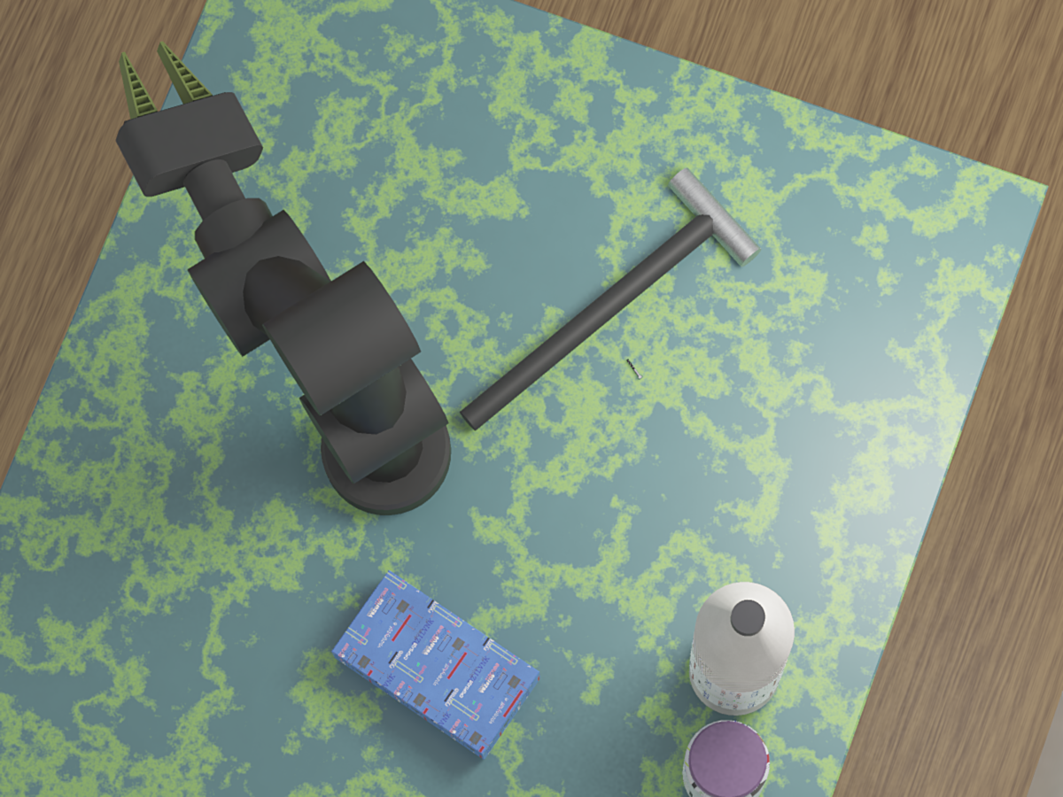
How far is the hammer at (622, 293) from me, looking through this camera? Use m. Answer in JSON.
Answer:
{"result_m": 3.10}
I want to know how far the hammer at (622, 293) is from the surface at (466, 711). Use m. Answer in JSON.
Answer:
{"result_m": 0.44}
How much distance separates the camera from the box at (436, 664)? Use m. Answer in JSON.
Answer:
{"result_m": 3.01}
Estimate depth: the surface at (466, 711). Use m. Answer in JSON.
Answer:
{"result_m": 2.99}
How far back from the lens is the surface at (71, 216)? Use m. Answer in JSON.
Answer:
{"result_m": 4.05}
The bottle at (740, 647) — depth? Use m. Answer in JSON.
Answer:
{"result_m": 2.77}
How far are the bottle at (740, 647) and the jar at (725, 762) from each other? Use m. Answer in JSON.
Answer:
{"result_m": 0.18}
